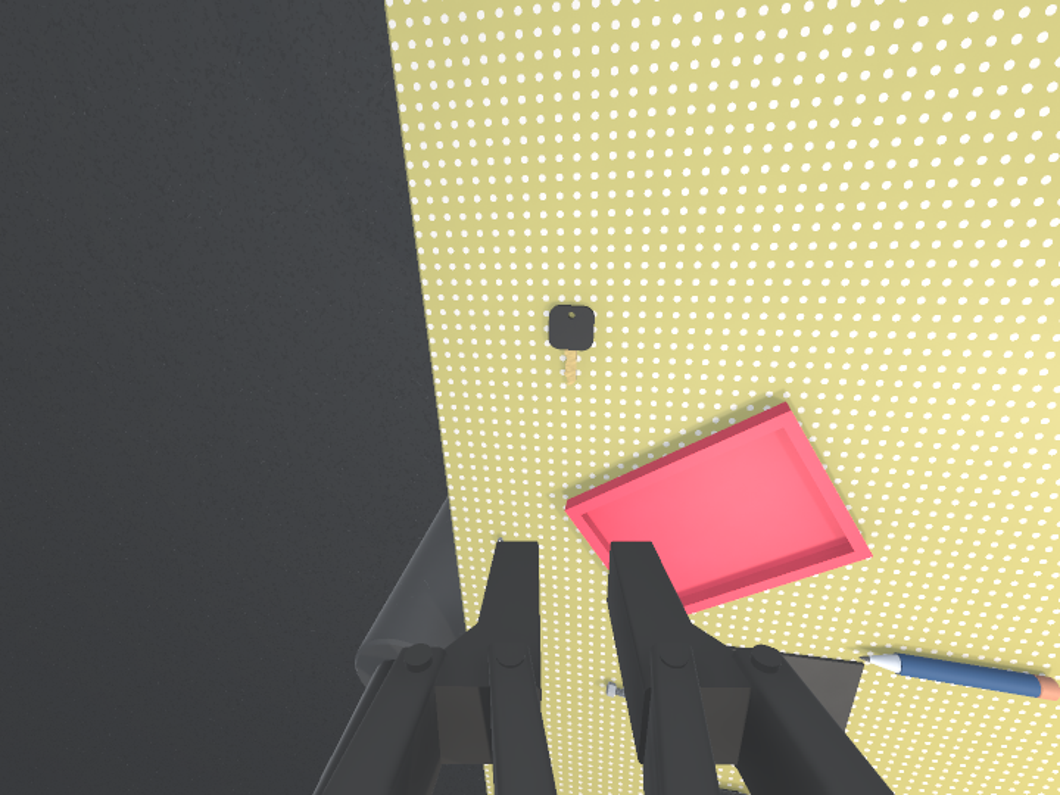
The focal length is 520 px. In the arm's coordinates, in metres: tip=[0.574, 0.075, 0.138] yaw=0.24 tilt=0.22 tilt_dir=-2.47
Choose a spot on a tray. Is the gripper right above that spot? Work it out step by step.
Tray: pixel (728, 513)
Where the gripper would land: (617, 321)
Gap right in the image ≈ 0.080 m
Gap up in the image ≈ -0.124 m
Image right, in the arm's axes = (cos(yaw), sin(yaw)) = (cos(0.24), sin(0.24)) = (0.971, 0.238)
Image up, in the arm's axes = (-sin(yaw), cos(yaw)) = (-0.238, 0.971)
Move = gap right × image right + gap up × image up = 0.080 × (0.971, 0.238) + (-0.124) × (-0.238, 0.971) = (0.107, -0.101) m
Goal = tip + move = (0.574, 0.075) + (0.107, -0.101) = (0.681, -0.026) m
Distance to move = √(0.107² + (-0.101)²) = 0.147 m
Lined up (within 0.02 m)? 0.147 ≥ 0.02, so no
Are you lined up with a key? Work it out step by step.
Key: pixel (571, 333)
Where the gripper would land: (617, 321)
Gap right in the image ≈ -0.026 m
Gap up in the image ≈ -0.008 m
Image right, in the arm's axes = (cos(yaw), sin(yaw)) = (cos(0.24), sin(0.24)) = (0.971, 0.238)
Image up, in the arm's axes = (-sin(yaw), cos(yaw)) = (-0.238, 0.971)
Move = gap right × image right + gap up × image up = -0.026 × (0.971, 0.238) + (-0.008) × (-0.238, 0.971) = (-0.023, -0.014) m
Goal = tip + move = (0.574, 0.075) + (-0.023, -0.014) = (0.551, 0.061) m
Distance to move = √((-0.023)² + (-0.014)²) = 0.027 m
Lined up (within 0.02 m)? 0.027 ≥ 0.02, so no
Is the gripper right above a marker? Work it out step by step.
Marker: pixel (969, 675)
Where the gripper would land: (617, 321)
Gap right in the image ≈ 0.247 m
Gap up in the image ≈ -0.225 m
Image right, in the arm's axes = (cos(yaw), sin(yaw)) = (cos(0.24), sin(0.24)) = (0.971, 0.238)
Image up, in the arm's axes = (-sin(yaw), cos(yaw)) = (-0.238, 0.971)
Move = gap right × image right + gap up × image up = 0.247 × (0.971, 0.238) + (-0.225) × (-0.238, 0.971) = (0.293, -0.160) m
Goal = tip + move = (0.574, 0.075) + (0.293, -0.160) = (0.867, -0.085) m
Distance to move = √(0.293² + (-0.160)²) = 0.334 m
Lined up (within 0.02 m)? 0.334 ≥ 0.02, so no
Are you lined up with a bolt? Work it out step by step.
Bolt: pixel (614, 691)
Where the gripper would land: (617, 321)
Gap right in the image ≈ 0.019 m
Gap up in the image ≈ -0.308 m
Image right, in the arm's axes = (cos(yaw), sin(yaw)) = (cos(0.24), sin(0.24)) = (0.971, 0.238)
Image up, in the arm's axes = (-sin(yaw), cos(yaw)) = (-0.238, 0.971)
Move = gap right × image right + gap up × image up = 0.019 × (0.971, 0.238) + (-0.308) × (-0.238, 0.971) = (0.092, -0.295) m
Goal = tip + move = (0.574, 0.075) + (0.092, -0.295) = (0.666, -0.220) m
Distance to move = √(0.092² + (-0.295)²) = 0.309 m
Lined up (within 0.02 m)? 0.309 ≥ 0.02, so no
